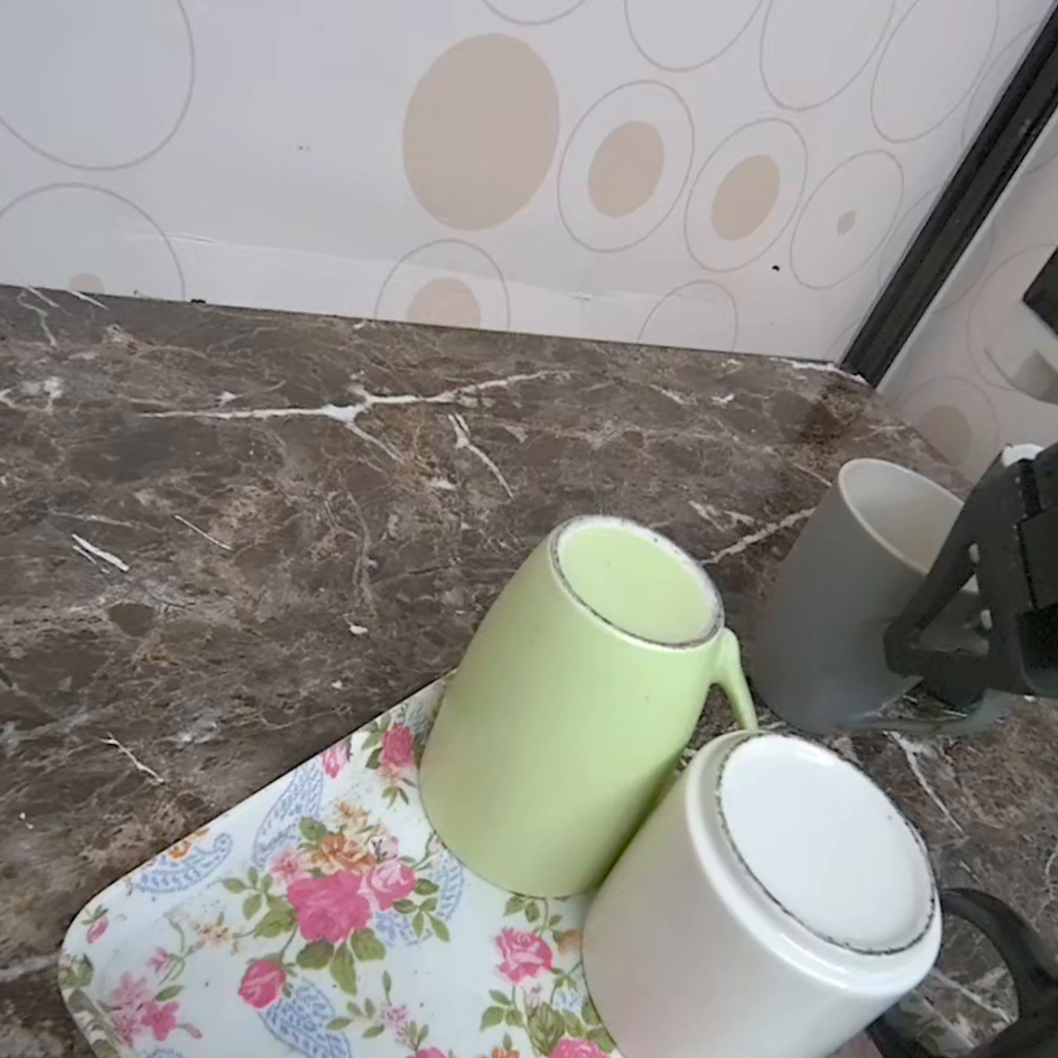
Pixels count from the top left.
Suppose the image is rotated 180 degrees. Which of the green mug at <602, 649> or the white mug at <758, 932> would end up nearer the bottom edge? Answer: the green mug
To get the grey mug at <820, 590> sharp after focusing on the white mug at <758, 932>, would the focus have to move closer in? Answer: no
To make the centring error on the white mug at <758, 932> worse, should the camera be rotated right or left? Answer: left
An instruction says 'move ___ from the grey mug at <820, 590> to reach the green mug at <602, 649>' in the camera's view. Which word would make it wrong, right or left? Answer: right
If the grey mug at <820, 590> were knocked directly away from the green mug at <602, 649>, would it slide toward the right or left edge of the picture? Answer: right
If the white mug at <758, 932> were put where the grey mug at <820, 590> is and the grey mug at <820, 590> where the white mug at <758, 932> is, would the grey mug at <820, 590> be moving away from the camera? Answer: no
